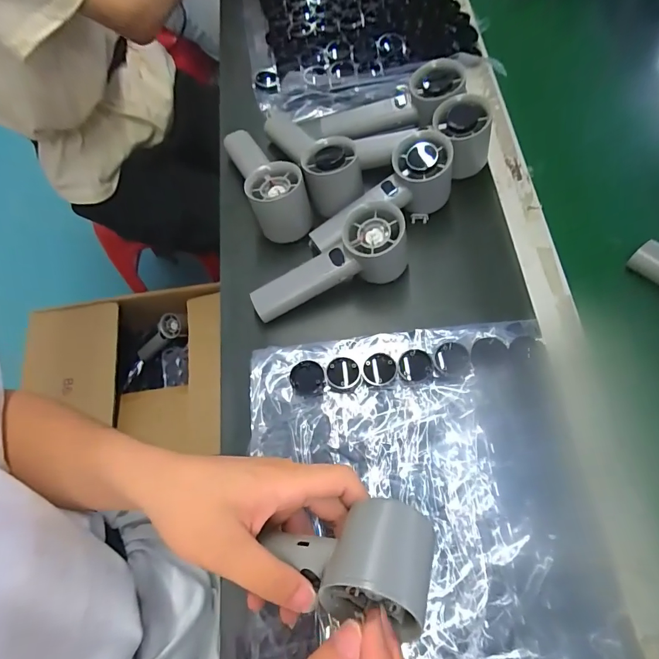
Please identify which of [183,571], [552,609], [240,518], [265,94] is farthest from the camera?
[265,94]

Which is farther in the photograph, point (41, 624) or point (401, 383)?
point (401, 383)

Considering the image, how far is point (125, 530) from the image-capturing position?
0.39 metres

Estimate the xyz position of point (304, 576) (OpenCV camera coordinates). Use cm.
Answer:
(-1.4, 14.6, 21.9)

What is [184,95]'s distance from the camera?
34.85 inches

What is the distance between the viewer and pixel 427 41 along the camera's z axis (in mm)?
560

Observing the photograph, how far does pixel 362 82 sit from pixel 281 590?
53.1 cm

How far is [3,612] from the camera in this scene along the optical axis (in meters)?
0.21

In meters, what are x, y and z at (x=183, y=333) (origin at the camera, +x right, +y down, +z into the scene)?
(-0.341, 0.020, 0.957)

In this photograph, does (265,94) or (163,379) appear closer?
(265,94)

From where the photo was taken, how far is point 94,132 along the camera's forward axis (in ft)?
2.39

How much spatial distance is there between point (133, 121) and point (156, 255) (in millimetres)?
635

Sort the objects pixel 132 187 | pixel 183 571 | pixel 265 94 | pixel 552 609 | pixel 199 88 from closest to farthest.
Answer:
1. pixel 552 609
2. pixel 183 571
3. pixel 265 94
4. pixel 132 187
5. pixel 199 88

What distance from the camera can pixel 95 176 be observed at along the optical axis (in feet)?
2.45

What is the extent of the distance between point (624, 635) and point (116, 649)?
365mm

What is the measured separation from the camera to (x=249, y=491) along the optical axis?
0.22 m

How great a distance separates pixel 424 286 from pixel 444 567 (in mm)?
309

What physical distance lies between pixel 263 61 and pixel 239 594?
0.61 m

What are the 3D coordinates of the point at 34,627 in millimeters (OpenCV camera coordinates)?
(-173, 177, 222)

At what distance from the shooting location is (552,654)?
0.25m

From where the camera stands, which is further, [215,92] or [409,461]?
[215,92]

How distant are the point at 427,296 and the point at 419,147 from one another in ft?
0.53

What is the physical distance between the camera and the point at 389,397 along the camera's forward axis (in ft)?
1.10
